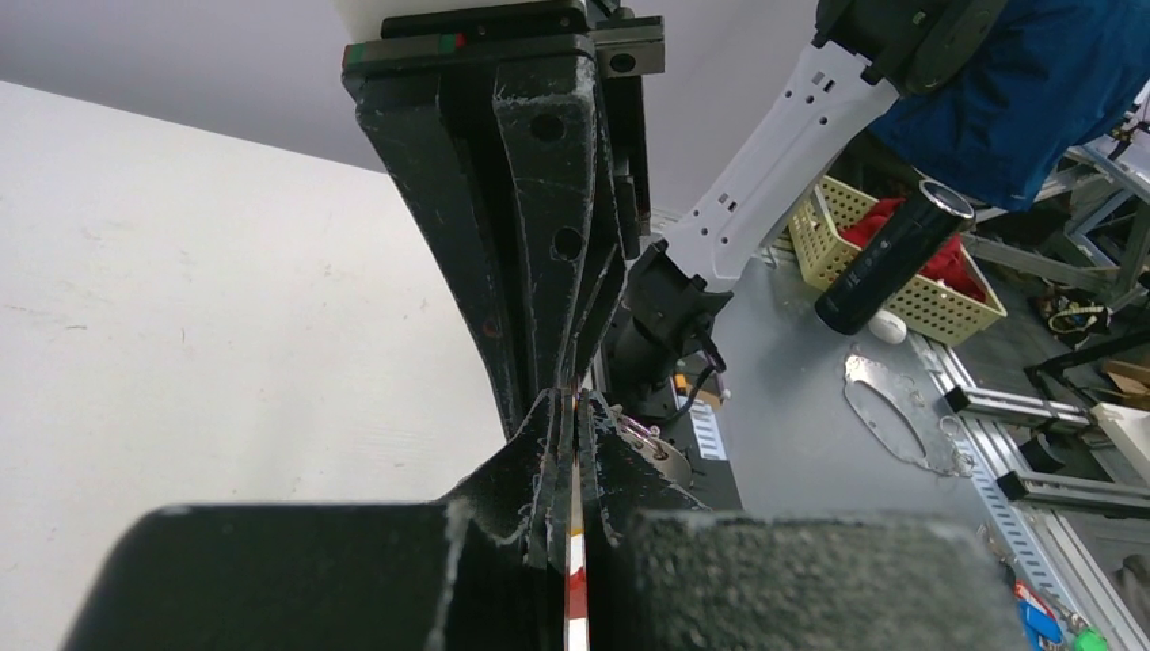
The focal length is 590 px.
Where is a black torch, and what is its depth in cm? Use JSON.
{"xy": [936, 213], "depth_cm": 67.1}
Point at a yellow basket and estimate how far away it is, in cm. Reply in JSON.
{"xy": [944, 315], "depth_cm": 84.9}
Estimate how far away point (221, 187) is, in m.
0.58
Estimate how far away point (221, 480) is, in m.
0.40
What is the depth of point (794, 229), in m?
0.92
